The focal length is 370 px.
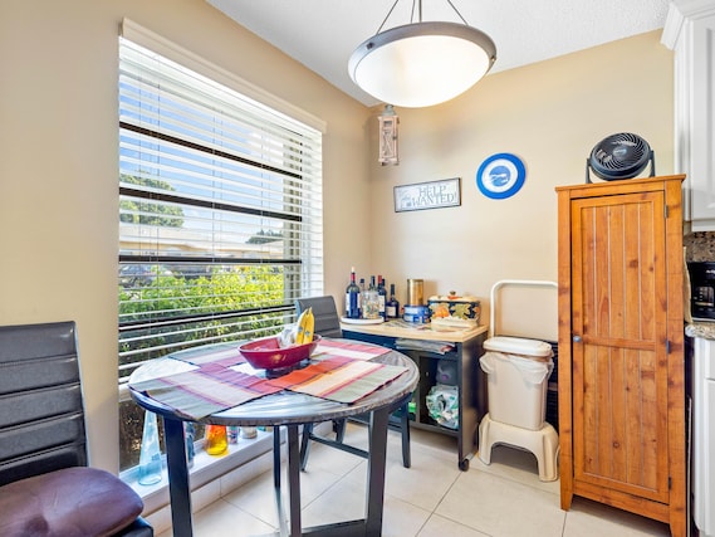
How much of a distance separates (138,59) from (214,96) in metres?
0.41

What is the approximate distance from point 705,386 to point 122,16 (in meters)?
3.06

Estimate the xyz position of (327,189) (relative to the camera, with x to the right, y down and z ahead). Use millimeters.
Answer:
(-242, -626, 2892)

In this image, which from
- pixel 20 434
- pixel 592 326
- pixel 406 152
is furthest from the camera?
pixel 406 152

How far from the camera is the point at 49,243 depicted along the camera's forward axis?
1.40 metres

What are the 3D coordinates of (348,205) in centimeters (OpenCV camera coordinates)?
(-8, -53, 311)

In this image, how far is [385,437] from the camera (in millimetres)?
1358

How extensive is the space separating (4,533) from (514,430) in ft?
7.71

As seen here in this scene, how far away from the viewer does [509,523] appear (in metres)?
1.83

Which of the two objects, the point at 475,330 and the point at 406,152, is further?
the point at 406,152

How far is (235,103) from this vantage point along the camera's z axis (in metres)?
2.19

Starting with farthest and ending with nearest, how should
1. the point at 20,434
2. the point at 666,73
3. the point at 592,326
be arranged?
the point at 666,73, the point at 592,326, the point at 20,434

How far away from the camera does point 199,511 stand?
72.3 inches

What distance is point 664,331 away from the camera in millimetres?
1752

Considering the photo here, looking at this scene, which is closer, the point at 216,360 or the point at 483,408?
the point at 216,360

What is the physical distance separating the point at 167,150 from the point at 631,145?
92.4 inches

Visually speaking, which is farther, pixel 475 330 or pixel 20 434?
pixel 475 330

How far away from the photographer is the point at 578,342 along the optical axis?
1.93 meters

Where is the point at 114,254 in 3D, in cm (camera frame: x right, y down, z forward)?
(-109, -6, 160)

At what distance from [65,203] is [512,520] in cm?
251

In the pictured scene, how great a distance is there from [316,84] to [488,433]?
272cm

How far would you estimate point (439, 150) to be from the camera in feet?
9.88

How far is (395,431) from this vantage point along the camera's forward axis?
106 inches
